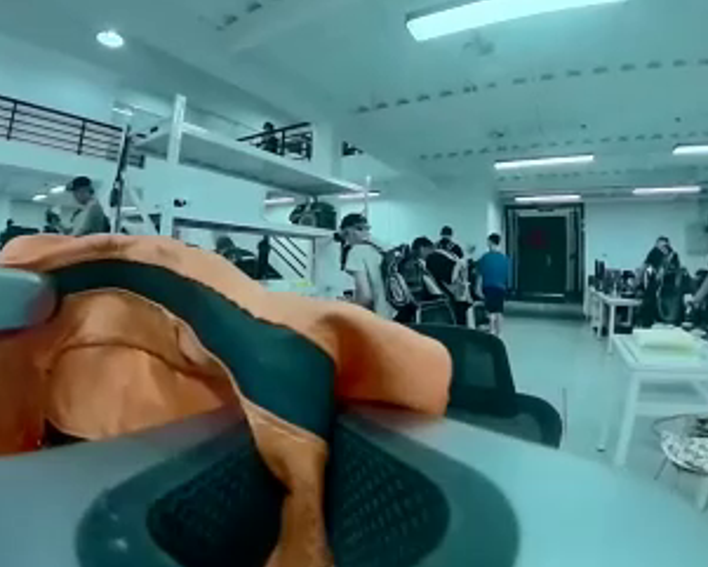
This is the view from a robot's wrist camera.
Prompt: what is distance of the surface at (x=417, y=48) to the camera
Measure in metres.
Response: 2.435 metres

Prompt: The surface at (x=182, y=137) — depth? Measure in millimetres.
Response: 1602 millimetres

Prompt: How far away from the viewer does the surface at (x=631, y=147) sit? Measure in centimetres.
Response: 405.8 centimetres

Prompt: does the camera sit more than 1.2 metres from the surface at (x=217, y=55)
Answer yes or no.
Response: yes

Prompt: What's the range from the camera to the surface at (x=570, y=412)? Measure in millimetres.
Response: 2792 millimetres

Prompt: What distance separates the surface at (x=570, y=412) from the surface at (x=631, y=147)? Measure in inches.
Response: 145.9 inches

